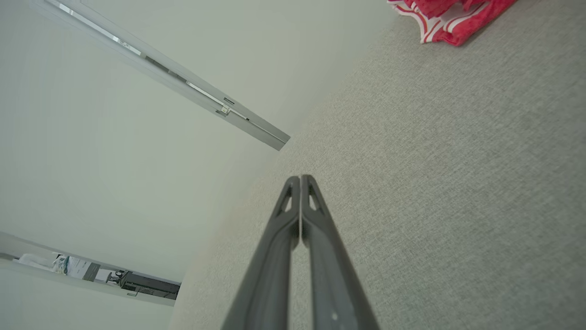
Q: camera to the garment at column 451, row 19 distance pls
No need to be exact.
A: Around 8 inches
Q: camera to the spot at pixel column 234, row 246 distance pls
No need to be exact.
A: Around 16 inches
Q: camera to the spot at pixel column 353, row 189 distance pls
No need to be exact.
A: Around 9 inches
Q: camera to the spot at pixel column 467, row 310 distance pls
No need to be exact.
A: Around 5 inches
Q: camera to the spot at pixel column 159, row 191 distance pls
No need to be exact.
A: Around 35 inches
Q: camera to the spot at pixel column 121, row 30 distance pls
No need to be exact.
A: Around 23 inches
